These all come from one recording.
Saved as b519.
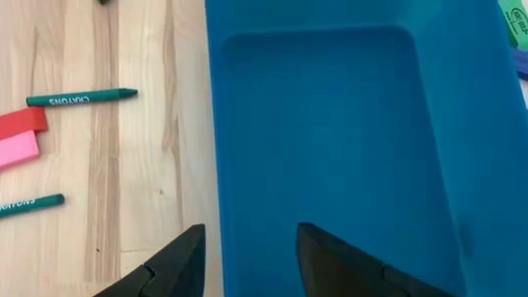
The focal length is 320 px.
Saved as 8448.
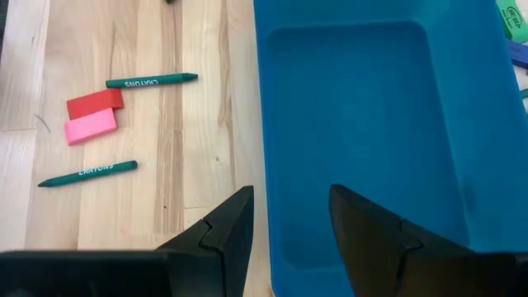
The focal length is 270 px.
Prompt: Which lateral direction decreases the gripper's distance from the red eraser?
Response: left

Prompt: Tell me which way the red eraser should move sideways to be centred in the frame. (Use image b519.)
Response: right

